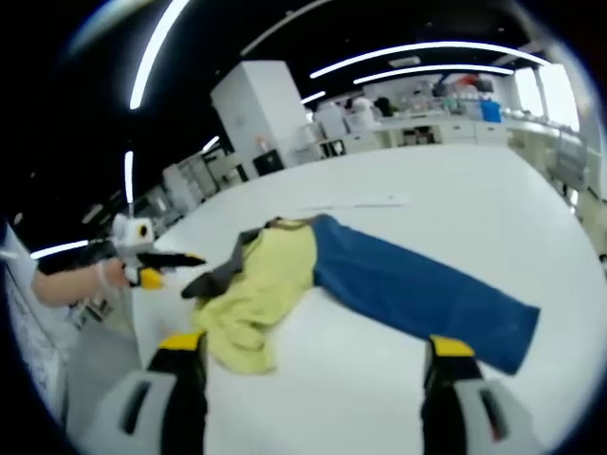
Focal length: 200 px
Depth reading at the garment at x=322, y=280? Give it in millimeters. 279
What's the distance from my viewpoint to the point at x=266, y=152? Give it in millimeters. 2640
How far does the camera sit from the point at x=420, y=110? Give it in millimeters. 3847
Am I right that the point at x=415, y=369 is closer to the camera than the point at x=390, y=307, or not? yes
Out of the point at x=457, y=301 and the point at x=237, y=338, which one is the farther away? point at x=237, y=338
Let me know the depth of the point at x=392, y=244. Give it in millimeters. 303
